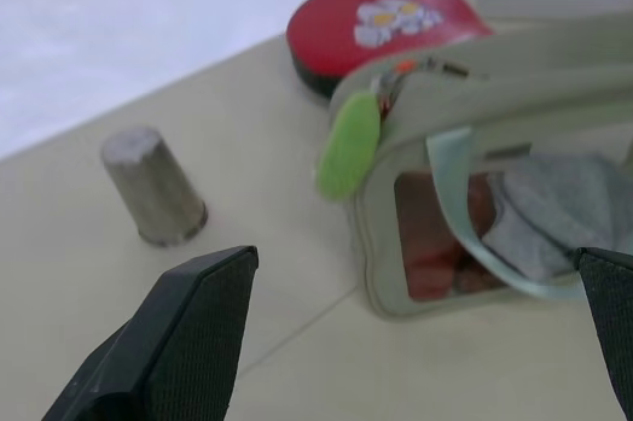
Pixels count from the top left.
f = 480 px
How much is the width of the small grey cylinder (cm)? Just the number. 5.1
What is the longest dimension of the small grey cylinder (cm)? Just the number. 10.0
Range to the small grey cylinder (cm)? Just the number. 36.7
